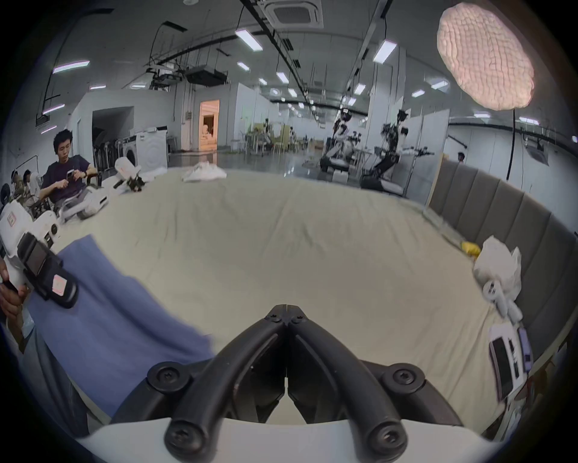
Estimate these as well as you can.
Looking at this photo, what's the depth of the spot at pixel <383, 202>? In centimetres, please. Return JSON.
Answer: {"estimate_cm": 75.9}
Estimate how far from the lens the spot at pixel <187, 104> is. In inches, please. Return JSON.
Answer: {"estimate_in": 191.2}
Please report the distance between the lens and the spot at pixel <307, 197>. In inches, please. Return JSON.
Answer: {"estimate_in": 25.9}
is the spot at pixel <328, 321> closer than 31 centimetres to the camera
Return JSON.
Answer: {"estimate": true}
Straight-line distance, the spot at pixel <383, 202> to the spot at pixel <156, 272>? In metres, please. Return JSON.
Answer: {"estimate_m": 0.906}
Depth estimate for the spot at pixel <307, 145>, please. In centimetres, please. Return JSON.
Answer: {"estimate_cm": 600.9}
